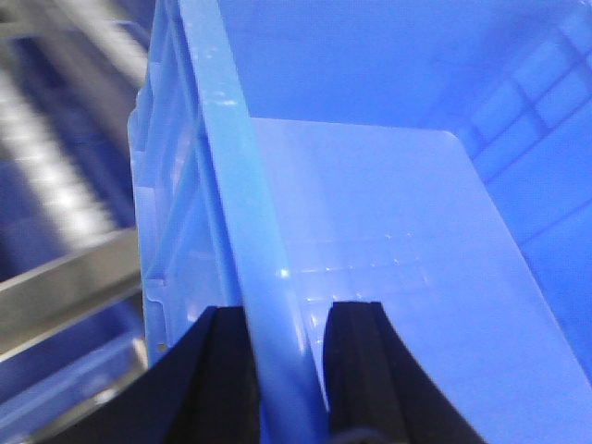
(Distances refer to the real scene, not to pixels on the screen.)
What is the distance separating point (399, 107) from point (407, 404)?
340 mm

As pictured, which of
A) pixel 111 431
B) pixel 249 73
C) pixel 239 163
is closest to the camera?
pixel 111 431

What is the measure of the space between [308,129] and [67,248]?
25.3 centimetres

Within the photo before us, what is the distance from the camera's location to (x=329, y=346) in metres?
0.097

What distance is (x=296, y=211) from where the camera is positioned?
1.102 ft

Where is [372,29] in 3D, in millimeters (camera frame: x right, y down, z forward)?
(57, -113, 301)

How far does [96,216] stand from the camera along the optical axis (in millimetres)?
450

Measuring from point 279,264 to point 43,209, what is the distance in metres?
0.406

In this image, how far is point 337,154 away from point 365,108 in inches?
1.83

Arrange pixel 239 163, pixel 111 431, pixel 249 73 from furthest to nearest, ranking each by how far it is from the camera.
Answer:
pixel 249 73
pixel 239 163
pixel 111 431

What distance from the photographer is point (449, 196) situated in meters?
0.388

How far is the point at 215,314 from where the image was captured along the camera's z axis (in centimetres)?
10.7

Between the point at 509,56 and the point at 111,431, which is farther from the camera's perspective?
the point at 509,56

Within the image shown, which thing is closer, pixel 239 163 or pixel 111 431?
pixel 111 431

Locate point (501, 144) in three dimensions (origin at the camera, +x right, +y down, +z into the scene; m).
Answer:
(0.186, -0.049, 0.395)

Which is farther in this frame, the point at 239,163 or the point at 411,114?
the point at 411,114

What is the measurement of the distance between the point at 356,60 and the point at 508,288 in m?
0.211

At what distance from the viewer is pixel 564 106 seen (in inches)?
13.52

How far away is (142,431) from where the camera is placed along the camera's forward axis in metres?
0.066

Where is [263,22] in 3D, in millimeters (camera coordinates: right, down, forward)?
(-13, -107, 274)

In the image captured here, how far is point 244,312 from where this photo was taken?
0.350 feet

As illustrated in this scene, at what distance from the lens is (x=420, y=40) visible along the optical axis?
1.052 ft

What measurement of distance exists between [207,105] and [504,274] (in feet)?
1.059
